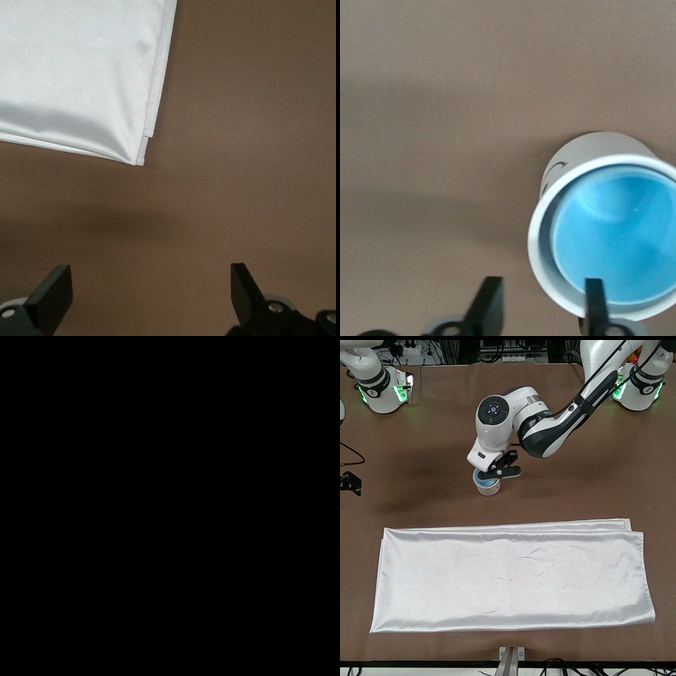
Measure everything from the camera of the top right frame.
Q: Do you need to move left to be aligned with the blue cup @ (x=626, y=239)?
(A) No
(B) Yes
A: (A) No
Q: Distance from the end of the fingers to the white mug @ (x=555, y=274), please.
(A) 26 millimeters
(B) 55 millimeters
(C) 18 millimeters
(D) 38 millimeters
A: (D) 38 millimeters
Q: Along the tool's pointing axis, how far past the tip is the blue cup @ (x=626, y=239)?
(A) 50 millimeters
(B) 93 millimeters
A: (B) 93 millimeters
